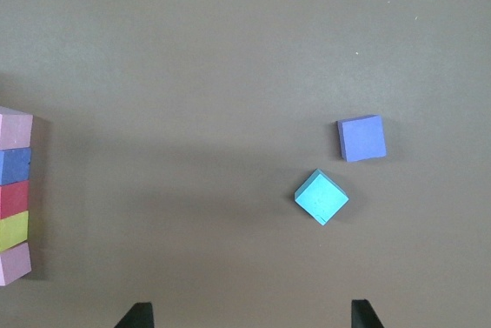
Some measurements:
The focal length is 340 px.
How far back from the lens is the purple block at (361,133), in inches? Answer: Roughly 19.7 inches.
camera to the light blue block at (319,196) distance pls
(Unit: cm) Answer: Approximately 52.4 centimetres.
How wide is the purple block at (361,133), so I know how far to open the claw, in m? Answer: Probably around 0.065 metres.
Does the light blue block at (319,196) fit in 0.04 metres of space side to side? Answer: no
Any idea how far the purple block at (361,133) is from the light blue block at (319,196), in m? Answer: It's about 0.114 metres.
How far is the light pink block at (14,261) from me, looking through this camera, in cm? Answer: Its depth is about 60.2 centimetres.
